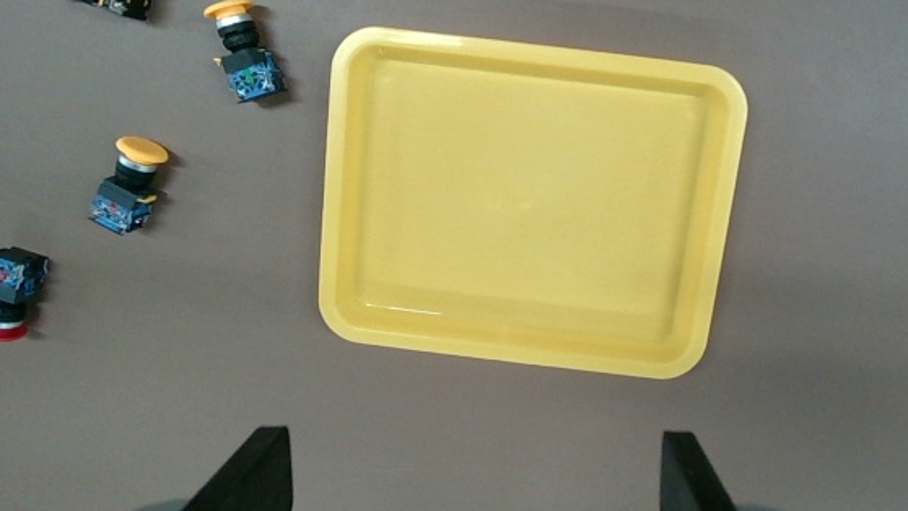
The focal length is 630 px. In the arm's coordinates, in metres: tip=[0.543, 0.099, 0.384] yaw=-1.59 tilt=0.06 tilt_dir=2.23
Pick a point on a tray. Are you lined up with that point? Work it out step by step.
Tray: pixel (526, 210)
Going straight down, the gripper lands at: (527, 218)
Gap right in the picture ≈ -0.001 m
Gap up in the picture ≈ 0.007 m
Picture right, in the arm's axes = (cos(yaw), sin(yaw)) = (cos(-1.59), sin(-1.59)) = (-0.019, -1.000)
Picture up, in the arm's axes = (-sin(yaw), cos(yaw)) = (1.000, -0.019)
Move = gap right × picture right + gap up × picture up = -0.001 × (-0.019, -1.000) + 0.007 × (1.000, -0.019) = (0.007, 0.001) m
New position = tip + move = (0.543, 0.099) + (0.007, 0.001) = (0.550, 0.100) m
Distance to move = √(0.007² + 0.001²) = 0.007 m
Lined up (within 0.02 m)? 0.007 < 0.02, so yes
